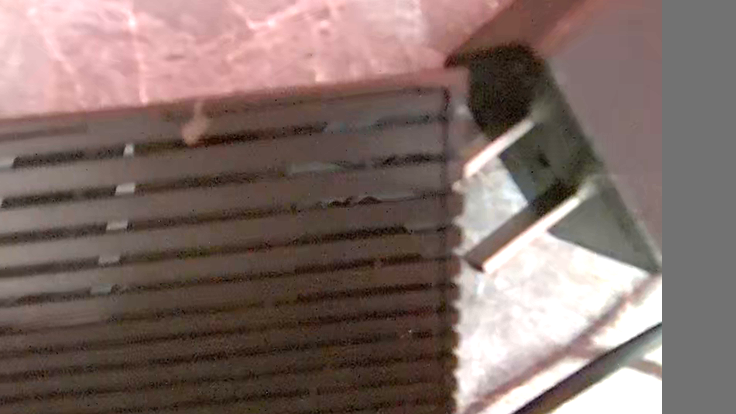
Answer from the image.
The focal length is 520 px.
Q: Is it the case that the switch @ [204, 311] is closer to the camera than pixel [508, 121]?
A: Yes
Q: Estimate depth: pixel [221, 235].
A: Approximately 6.0 centimeters
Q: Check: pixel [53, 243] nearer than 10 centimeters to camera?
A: Yes
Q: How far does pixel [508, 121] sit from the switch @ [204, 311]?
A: Approximately 5.2 centimeters
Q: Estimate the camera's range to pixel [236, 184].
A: Approximately 6.0 centimeters
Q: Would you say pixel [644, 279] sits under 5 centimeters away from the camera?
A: No
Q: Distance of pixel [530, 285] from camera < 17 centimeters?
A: Yes
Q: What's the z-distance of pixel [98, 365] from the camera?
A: Approximately 6.1 centimeters
